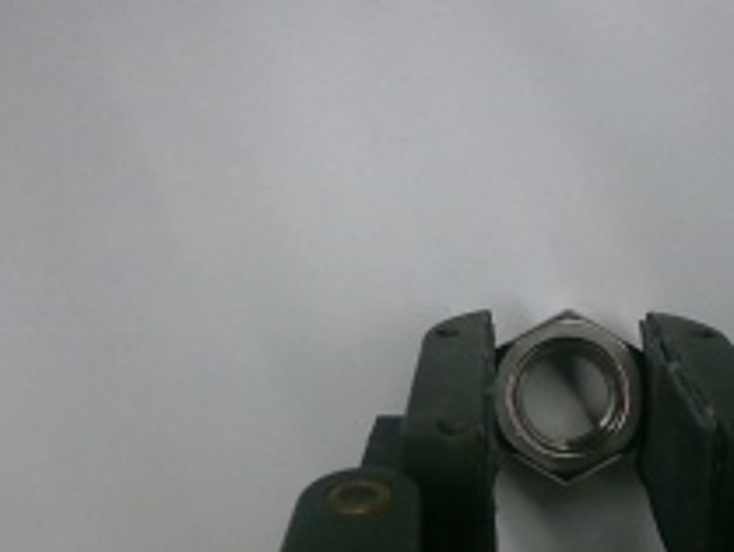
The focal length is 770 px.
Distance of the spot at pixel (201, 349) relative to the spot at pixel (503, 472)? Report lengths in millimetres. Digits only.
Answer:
53
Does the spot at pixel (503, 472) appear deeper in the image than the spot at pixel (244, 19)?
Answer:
No.
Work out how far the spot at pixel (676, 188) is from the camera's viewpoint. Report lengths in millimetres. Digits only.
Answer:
112
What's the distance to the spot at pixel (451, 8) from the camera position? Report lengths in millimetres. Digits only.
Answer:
128
